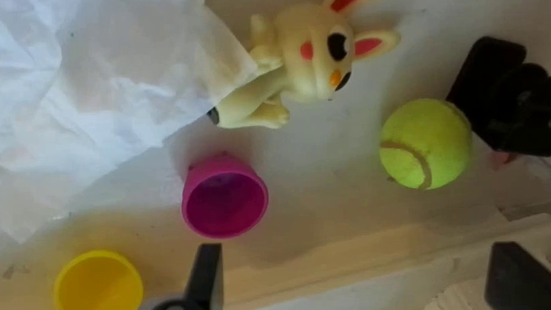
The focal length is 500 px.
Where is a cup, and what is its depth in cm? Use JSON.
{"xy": [224, 204], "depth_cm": 36.9}
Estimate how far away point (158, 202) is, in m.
0.369
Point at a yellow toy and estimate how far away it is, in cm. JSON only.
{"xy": [305, 45], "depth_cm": 27.7}
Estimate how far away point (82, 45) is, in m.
0.283
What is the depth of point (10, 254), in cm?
36.4
